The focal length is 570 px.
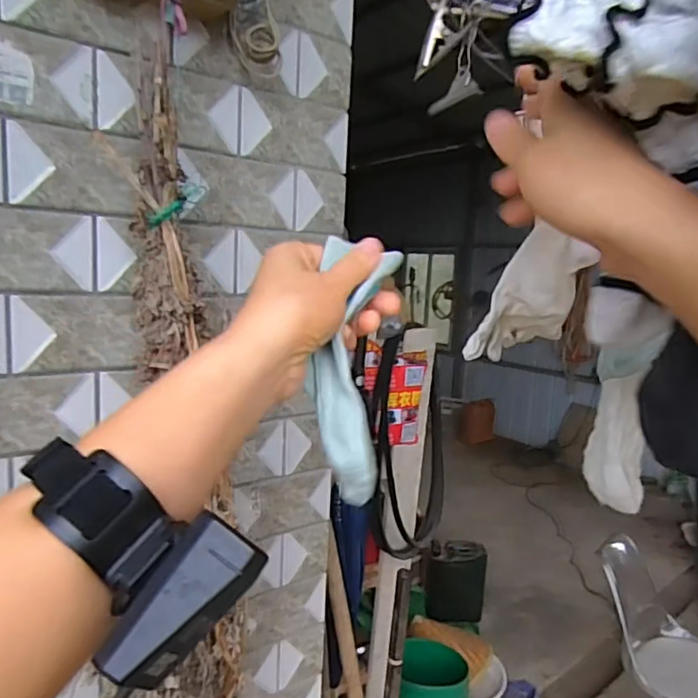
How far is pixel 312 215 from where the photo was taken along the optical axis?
93.4 centimetres

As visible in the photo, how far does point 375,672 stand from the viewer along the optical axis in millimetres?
1432

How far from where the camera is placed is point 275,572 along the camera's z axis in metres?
0.99

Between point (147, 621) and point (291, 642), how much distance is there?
92.5 centimetres

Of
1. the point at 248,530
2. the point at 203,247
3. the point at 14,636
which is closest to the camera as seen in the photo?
the point at 14,636

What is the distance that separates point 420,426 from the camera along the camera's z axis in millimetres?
1439

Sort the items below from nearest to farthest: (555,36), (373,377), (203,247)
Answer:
(555,36), (203,247), (373,377)

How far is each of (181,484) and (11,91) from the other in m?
0.64

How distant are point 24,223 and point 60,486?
57.6cm

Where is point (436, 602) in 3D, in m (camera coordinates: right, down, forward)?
(0.411, 1.191, 2.662)

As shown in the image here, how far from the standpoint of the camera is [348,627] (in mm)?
1207

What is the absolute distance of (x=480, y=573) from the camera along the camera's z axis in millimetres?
2592

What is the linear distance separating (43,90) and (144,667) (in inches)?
27.51

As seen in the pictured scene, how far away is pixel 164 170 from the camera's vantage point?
0.69 metres

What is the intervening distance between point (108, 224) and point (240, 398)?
0.58 metres

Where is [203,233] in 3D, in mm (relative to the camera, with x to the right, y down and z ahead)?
(-214, -169, 832)

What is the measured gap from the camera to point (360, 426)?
32.0 cm

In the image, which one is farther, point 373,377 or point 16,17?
point 373,377

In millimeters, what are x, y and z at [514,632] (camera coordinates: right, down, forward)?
(734, 1254, 2509)

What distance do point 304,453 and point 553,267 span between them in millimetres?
681

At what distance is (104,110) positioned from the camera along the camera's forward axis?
0.73 m

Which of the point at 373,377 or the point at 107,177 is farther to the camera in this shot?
the point at 373,377
